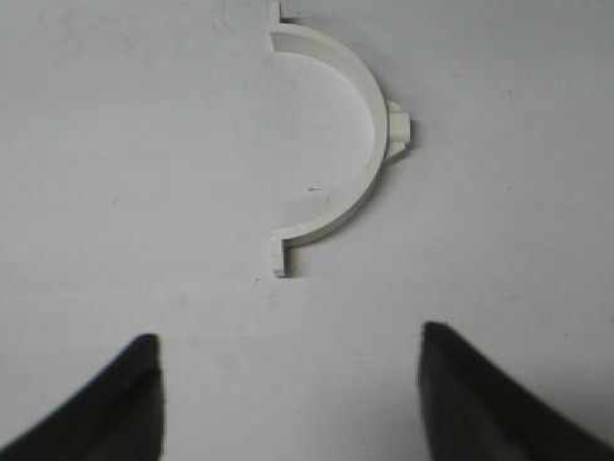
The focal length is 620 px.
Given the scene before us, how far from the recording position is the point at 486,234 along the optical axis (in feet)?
1.06

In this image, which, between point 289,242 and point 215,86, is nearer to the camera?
point 289,242

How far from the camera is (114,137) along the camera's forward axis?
1.138ft

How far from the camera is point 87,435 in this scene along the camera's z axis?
80mm

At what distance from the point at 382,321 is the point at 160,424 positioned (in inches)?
8.49

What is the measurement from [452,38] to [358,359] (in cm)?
18.4

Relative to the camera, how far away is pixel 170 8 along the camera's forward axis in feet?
1.20

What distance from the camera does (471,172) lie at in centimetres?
33.1

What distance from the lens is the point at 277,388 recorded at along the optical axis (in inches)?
12.18

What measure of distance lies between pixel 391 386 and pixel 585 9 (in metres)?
0.23

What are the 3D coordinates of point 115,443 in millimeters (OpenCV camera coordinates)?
(-26, 29, 85)

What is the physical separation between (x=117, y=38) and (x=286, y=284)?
7.01 inches

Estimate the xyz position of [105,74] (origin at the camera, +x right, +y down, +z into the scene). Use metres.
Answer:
(-0.117, -0.091, 0.357)

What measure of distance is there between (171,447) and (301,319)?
0.09 m

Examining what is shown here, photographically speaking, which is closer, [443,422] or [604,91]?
[443,422]

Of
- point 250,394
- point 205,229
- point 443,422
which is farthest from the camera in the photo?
point 205,229

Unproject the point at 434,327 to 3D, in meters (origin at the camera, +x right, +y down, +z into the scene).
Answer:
(0.023, 0.017, 0.113)

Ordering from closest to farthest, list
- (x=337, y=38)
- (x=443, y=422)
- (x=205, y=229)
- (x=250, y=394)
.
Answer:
(x=443, y=422)
(x=250, y=394)
(x=205, y=229)
(x=337, y=38)

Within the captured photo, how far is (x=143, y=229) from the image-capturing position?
1.094 ft

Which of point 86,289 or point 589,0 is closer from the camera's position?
point 86,289

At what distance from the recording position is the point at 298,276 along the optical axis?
323mm

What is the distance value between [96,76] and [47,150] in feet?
0.17

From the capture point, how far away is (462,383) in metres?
0.09
